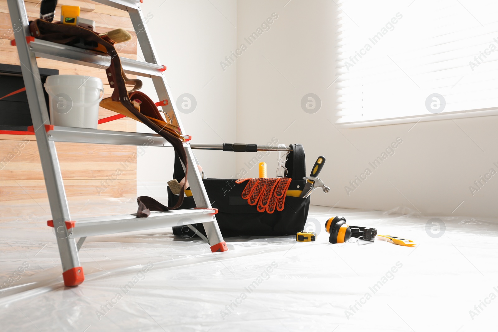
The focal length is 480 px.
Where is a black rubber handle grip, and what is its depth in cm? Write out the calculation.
Location: (240, 147)
Edges: (223, 147), (257, 148)
Span in the image = sqrt((257 - 223)^2 + (148 - 147)^2) = 34 px
Real span ≈ 12.2 cm
Depth = focal length * real span / span in the image = 480 * 12.2 / 34 = 172.2 cm
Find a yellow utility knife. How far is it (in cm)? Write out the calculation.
Location: (397, 240)
Edges: (377, 235), (415, 244)
Span in the image = sqrt((415 - 377)^2 + (244 - 235)^2) = 39 px
Real span ≈ 13.1 cm
Depth = focal length * real span / span in the image = 480 * 13.1 / 39 = 161.2 cm
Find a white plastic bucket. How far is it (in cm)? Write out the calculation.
Location: (74, 100)
Edges: (46, 80), (98, 116)
Span in the image = sqrt((98 - 46)^2 + (116 - 80)^2) = 63 px
Real span ≈ 16.4 cm
Depth = focal length * real span / span in the image = 480 * 16.4 / 63 = 125.0 cm
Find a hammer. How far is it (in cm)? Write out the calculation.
Location: (316, 185)
Edges: (303, 179), (330, 188)
Span in the image = sqrt((330 - 303)^2 + (188 - 179)^2) = 28 px
Real span ≈ 9.6 cm
Depth = focal length * real span / span in the image = 480 * 9.6 / 28 = 164.6 cm
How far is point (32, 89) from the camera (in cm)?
119.7
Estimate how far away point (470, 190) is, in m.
2.209
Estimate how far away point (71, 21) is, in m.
1.249
